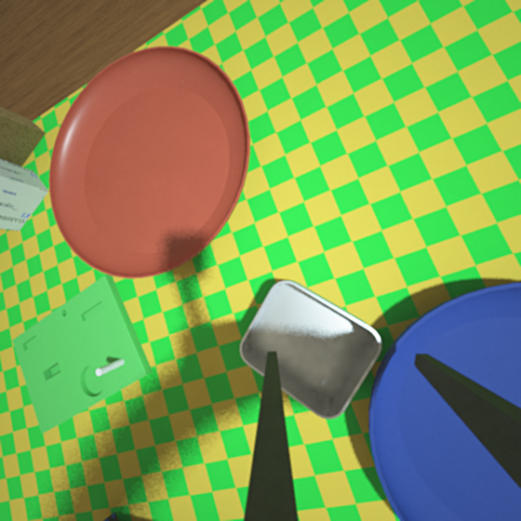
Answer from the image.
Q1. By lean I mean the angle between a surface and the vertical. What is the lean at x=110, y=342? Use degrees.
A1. 90 degrees

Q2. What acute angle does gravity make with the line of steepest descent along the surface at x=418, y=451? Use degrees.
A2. 90 degrees

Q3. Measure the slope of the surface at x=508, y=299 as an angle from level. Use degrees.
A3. 32 degrees

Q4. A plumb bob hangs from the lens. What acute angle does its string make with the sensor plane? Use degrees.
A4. 76 degrees

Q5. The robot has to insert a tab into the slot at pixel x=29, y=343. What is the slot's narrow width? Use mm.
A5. 8 millimeters

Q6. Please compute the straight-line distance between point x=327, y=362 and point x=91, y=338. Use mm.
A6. 229 millimeters

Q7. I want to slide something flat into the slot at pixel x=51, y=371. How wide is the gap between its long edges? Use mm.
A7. 10 millimeters

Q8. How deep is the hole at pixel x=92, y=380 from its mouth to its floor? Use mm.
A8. 5 millimeters

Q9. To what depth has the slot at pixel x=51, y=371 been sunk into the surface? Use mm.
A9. 7 millimeters

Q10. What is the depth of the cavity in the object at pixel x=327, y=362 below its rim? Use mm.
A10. 22 millimeters

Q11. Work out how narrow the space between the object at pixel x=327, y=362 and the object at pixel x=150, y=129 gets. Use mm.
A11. 63 millimeters

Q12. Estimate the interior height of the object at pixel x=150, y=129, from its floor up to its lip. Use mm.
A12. 17 millimeters

